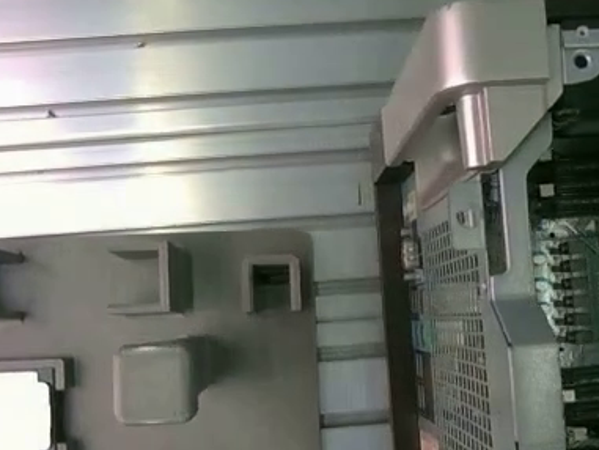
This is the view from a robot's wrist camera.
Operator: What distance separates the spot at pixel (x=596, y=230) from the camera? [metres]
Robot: 0.365m
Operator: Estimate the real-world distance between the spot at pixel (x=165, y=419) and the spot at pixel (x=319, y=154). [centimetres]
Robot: 20.8cm
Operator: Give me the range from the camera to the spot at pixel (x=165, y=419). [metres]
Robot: 0.221m
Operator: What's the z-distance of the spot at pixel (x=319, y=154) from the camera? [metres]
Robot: 0.385m
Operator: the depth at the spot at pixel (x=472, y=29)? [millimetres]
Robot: 219mm
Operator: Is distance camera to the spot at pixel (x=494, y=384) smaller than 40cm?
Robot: yes
